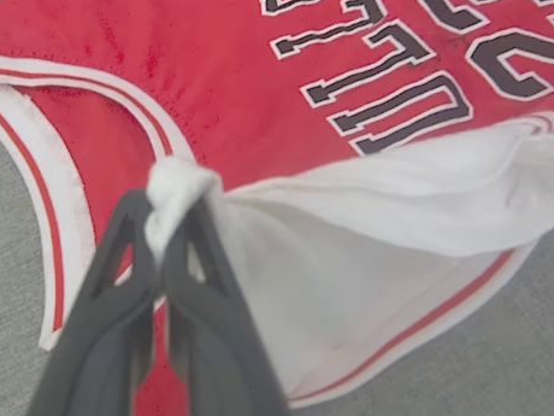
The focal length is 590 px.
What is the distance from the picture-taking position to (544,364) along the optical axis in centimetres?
23.3

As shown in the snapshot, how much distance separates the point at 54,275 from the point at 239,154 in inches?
3.57

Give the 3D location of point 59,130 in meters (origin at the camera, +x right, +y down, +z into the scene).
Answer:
(-0.099, -0.035, 0.258)

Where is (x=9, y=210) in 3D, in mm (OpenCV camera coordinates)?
(-113, 1, 238)

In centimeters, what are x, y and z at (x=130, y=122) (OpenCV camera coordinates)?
(-6.5, -3.9, 25.9)

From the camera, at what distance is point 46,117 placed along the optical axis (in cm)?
26.1

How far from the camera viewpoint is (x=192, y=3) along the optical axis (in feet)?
0.99

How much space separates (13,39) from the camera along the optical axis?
28.1 centimetres

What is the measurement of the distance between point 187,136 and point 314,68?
0.07m

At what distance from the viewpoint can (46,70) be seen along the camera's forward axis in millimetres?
271

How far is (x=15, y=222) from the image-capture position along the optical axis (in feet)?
0.77

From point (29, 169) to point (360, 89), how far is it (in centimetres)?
15.4

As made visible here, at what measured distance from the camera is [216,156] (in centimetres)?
25.1

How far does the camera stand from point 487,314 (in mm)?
238

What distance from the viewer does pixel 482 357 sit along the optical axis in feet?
0.76
